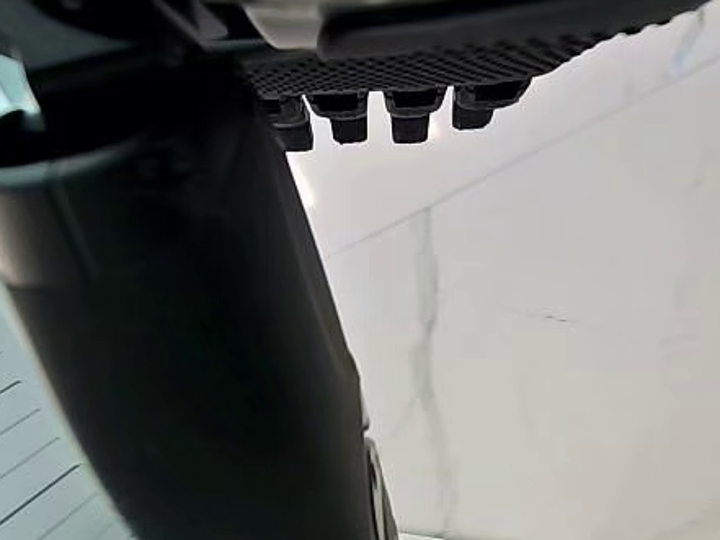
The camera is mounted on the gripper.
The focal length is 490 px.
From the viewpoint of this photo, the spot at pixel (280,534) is 6.8 cm away.
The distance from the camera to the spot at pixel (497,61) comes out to 8.3 cm.
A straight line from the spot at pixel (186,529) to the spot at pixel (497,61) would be 8.3 cm long.
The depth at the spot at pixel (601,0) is 6.6 cm.
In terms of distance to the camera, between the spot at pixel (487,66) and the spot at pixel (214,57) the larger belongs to the spot at pixel (487,66).
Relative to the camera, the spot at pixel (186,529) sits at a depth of 6.3 cm.
